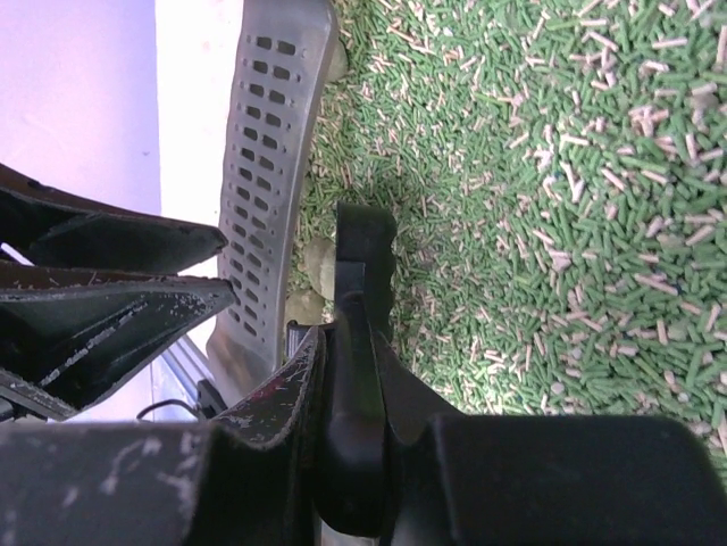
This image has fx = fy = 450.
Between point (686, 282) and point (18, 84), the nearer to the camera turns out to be point (686, 282).
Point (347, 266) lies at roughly 18 cm from the camera.
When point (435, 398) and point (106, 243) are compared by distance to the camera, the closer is point (435, 398).
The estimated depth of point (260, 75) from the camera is 20 cm.
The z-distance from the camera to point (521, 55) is 15 cm.
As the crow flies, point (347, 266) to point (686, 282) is 11 cm.
